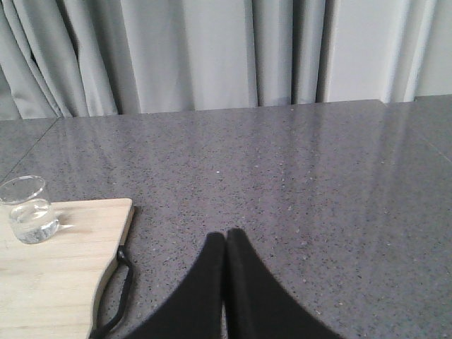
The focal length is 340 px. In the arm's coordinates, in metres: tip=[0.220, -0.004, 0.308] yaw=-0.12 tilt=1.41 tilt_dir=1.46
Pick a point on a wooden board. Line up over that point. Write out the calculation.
Wooden board: pixel (54, 279)
Going straight down, the gripper lands: below the image
Offset right in the image ≈ -0.186 m
Offset up in the image ≈ 0.157 m
Image right, in the arm's axes = (cos(yaw), sin(yaw)) = (cos(-0.12), sin(-0.12)) = (0.993, -0.120)
Image up, in the arm's axes = (-sin(yaw), cos(yaw)) = (0.120, 0.993)
Move = offset right × image right + offset up × image up = -0.186 × (0.993, -0.120) + 0.157 × (0.120, 0.993) = (-0.166, 0.178) m
Goal = tip + move = (0.220, -0.004) + (-0.166, 0.178) = (0.054, 0.174) m
Length of the move = √((-0.166)² + 0.178²) = 0.243 m
Lined up before the move (within 0.02 m)? 0.243 ≥ 0.02, so no
